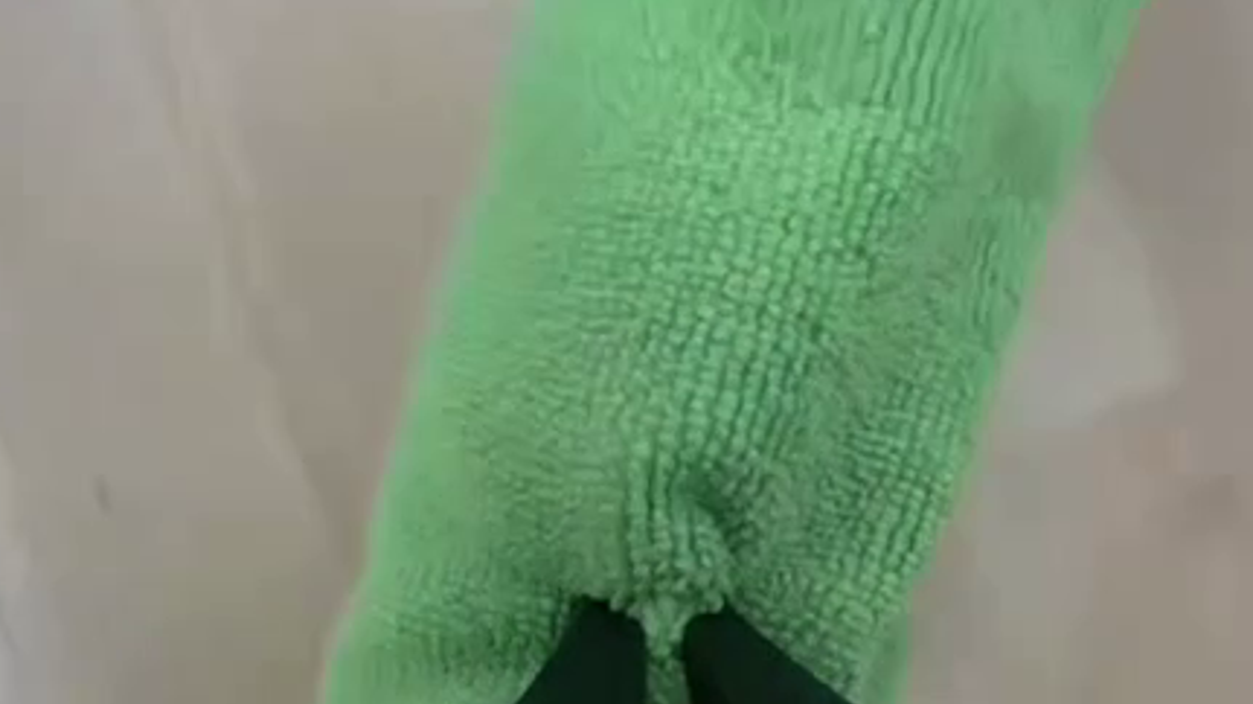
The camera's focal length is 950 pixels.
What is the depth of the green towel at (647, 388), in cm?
12.6
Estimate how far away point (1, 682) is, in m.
0.160
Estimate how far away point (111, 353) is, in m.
0.160
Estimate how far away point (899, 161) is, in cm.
11.5
